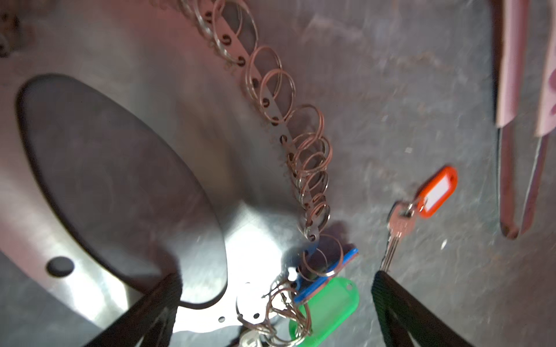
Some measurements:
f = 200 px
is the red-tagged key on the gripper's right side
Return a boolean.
true

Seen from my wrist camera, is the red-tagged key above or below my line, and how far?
up: 9 mm

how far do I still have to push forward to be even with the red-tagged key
~68 mm

